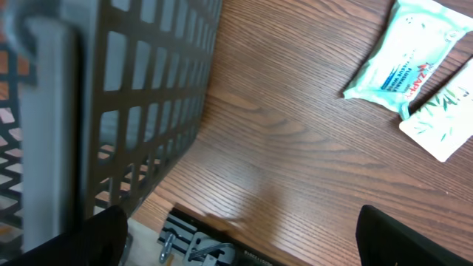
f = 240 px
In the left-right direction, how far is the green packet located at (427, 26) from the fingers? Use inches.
Maybe 8.1 inches right.

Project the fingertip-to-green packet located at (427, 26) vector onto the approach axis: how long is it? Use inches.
Around 8.4 inches to go.

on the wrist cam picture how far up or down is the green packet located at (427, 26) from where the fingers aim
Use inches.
Approximately 2.5 inches up.

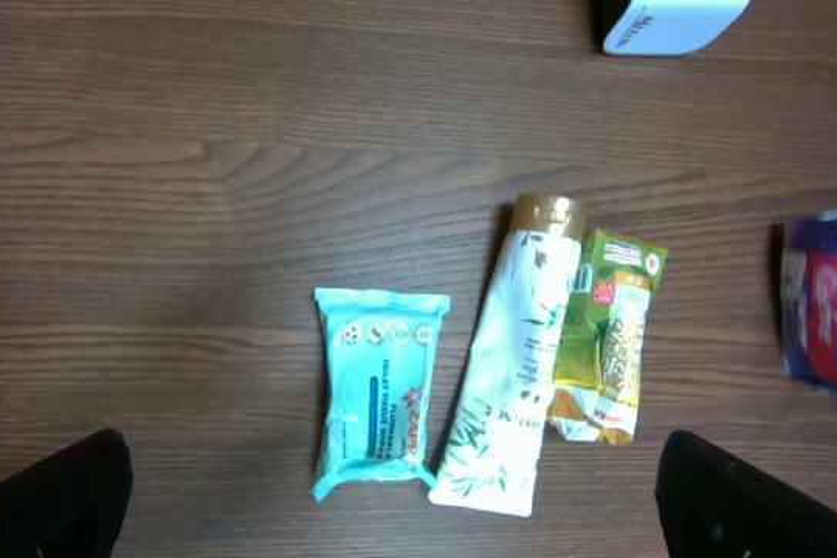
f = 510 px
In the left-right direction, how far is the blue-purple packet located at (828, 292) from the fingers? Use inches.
Maybe 12.0 inches right.

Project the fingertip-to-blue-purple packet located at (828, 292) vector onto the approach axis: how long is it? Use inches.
Around 9.2 inches to go.

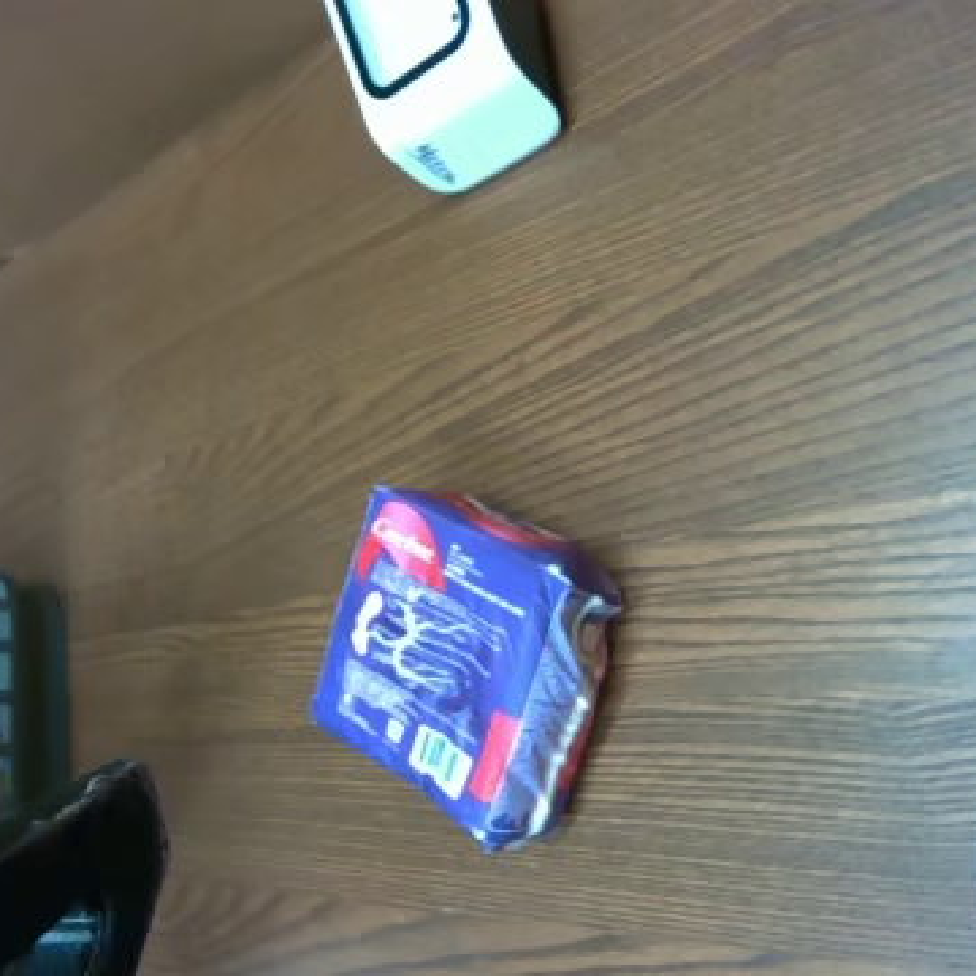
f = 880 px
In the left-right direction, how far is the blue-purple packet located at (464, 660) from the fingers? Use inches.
Maybe 1.7 inches left.

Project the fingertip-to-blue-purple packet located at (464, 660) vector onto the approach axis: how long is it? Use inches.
Around 8.9 inches to go.

